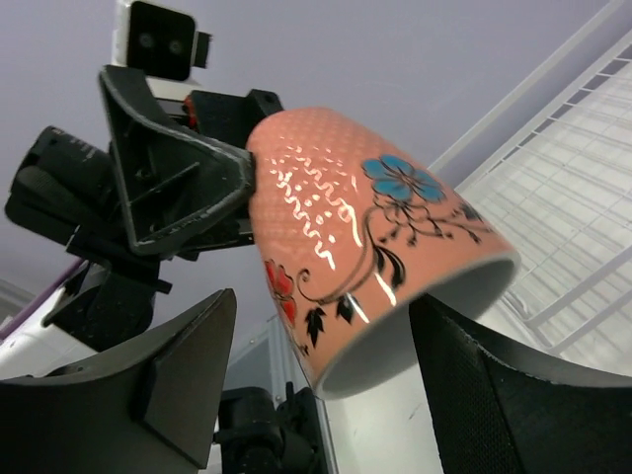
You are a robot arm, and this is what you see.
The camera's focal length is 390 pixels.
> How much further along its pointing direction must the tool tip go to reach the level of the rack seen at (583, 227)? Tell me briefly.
Looks like 21.5 centimeters.
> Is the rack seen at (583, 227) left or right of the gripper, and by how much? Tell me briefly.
29.8 centimeters right.
